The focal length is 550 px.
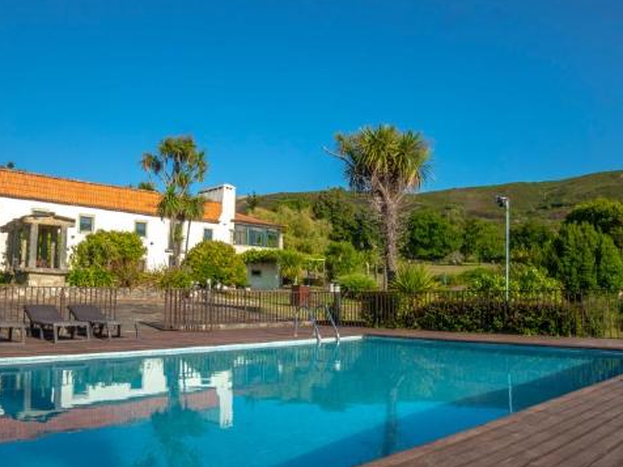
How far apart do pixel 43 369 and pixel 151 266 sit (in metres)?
24.5

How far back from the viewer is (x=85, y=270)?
21225 millimetres

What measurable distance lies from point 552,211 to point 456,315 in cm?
5412

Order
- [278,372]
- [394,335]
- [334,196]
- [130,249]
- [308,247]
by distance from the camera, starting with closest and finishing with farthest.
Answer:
[278,372] < [394,335] < [130,249] < [308,247] < [334,196]

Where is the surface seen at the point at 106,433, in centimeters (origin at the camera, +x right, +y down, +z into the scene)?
(-234, 227, 611)

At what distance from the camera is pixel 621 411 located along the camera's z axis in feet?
18.0

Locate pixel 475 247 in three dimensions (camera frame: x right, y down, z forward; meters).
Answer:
(17.47, 1.53, 59.56)

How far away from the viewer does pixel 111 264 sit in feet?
85.4

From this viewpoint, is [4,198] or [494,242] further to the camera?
[494,242]

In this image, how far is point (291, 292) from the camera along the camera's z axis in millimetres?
18855

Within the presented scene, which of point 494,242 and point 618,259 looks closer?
point 618,259

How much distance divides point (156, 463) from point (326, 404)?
3.25 meters

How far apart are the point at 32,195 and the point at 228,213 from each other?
42.8 feet

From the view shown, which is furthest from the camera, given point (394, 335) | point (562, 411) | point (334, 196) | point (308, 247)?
point (334, 196)

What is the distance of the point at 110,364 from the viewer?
9.87m

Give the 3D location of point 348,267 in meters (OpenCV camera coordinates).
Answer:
(2.46, 2.34, 37.85)

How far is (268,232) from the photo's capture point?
1593 inches

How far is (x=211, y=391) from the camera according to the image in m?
8.43

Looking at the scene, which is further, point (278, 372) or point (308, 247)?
point (308, 247)

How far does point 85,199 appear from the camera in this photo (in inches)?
1244

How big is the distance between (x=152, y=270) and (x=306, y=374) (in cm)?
2388

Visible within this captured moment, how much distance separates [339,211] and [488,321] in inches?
1710

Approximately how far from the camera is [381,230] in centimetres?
1855
